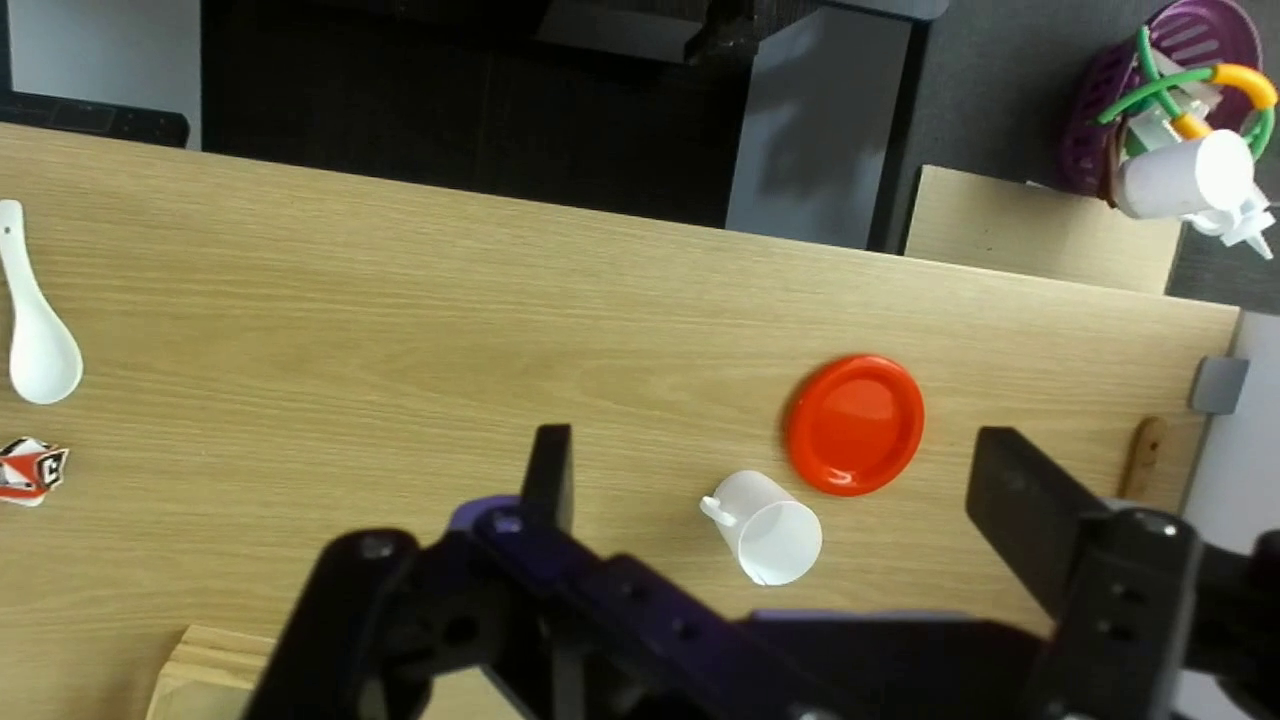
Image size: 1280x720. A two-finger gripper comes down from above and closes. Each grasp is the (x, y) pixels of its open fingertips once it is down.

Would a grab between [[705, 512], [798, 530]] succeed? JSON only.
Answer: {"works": false, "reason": "finger_hits_object"}

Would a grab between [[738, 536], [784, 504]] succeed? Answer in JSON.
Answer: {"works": false, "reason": "too_narrow"}

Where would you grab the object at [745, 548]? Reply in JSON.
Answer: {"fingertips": [[724, 559], [805, 492]]}

